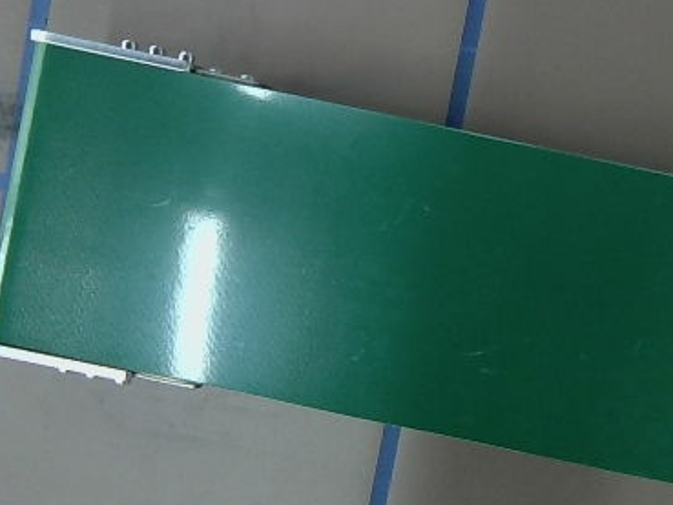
### Find the distance between the point at (668,146) and the camera.
[A] 991 millimetres [B] 458 millimetres
[B]

### Is the distance from the camera to the point at (555,64) smaller than the distance from the camera to the point at (639,432)?
[A] Yes [B] No
[B]

### Tell me: the point at (639,465) or the point at (190,504), which is nearer the camera?
[A] the point at (190,504) [B] the point at (639,465)
[B]

### Quick one: depth of the point at (611,92)?
[A] 459 millimetres [B] 988 millimetres
[A]

